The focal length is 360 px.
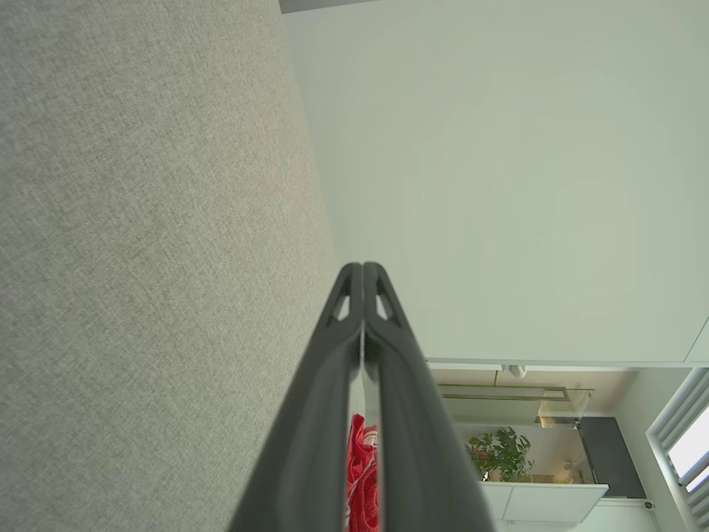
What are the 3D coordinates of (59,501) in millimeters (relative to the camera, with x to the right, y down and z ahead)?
(-115, 92, 134)

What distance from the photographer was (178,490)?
7.49 inches

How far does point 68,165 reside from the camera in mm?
127

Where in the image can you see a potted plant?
(501, 452)

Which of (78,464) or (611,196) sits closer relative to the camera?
(78,464)

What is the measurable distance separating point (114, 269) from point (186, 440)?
104 millimetres

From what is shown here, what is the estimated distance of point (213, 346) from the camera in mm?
208

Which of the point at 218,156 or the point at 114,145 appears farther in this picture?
the point at 218,156

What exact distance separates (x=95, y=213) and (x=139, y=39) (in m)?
0.082

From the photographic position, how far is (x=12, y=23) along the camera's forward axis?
0.106 m

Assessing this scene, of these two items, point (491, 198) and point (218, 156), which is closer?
point (218, 156)

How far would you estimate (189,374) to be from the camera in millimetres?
190

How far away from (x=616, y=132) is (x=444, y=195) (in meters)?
0.324

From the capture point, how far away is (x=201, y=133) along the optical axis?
0.194m

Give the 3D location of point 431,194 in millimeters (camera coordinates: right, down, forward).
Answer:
(159, -146, 731)

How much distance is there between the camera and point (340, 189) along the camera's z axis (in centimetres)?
74.9

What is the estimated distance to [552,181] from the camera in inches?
27.41

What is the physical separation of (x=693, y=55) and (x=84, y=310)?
87.8 cm
